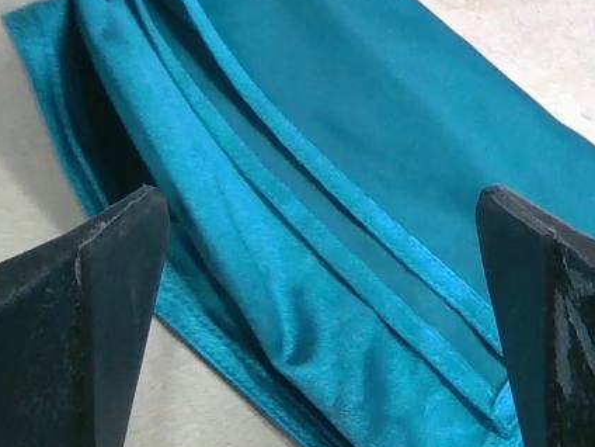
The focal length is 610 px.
Current distance from fingertips to the cloth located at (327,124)? [millimetres] Number only.
Answer:
64
